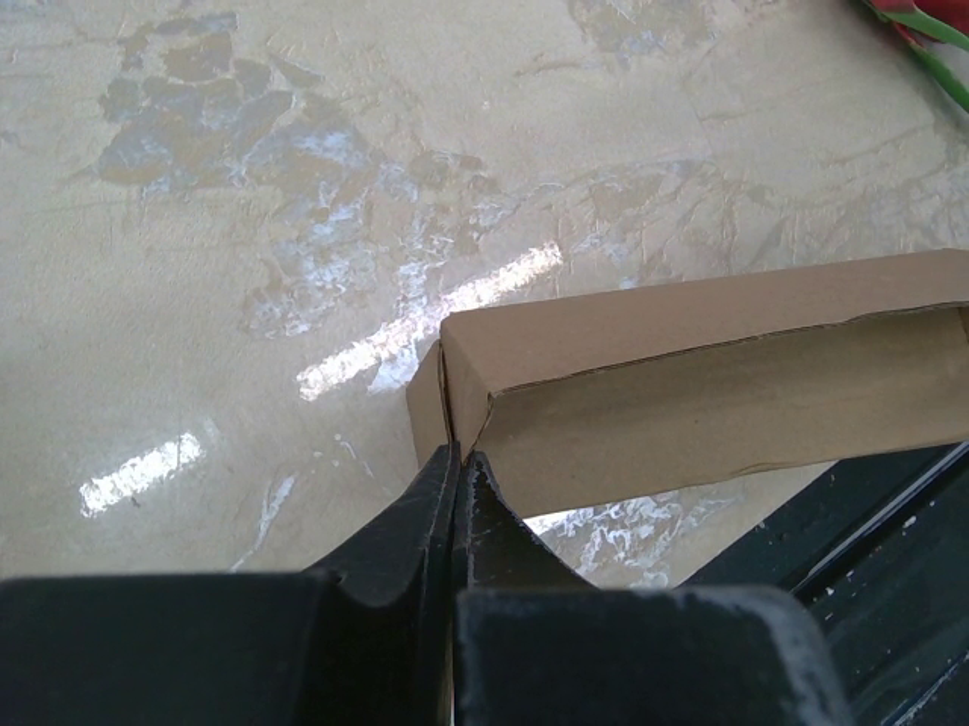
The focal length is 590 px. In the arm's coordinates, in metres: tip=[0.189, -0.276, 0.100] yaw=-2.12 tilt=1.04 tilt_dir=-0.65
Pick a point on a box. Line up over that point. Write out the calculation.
Box: pixel (697, 378)
Spot straight below the gripper: (429, 471)
Error right in the image ≈ 0.077 m
Error up in the image ≈ 0.028 m
Image right, in the arm's axes = (cos(yaw), sin(yaw)) = (cos(-2.12), sin(-2.12)) = (-0.522, -0.853)
Image up, in the arm's axes = (-sin(yaw), cos(yaw)) = (0.853, -0.522)
Move = error right × image right + error up × image up = 0.077 × (-0.522, -0.853) + 0.028 × (0.853, -0.522) = (-0.016, -0.080) m
Target = tip + move = (0.189, -0.276) + (-0.016, -0.080) = (0.173, -0.356) m
Length of the move = √((-0.016)² + (-0.080)²) = 0.082 m
Lined up before moving (within 0.02 m)? 0.082 ≥ 0.02, so no
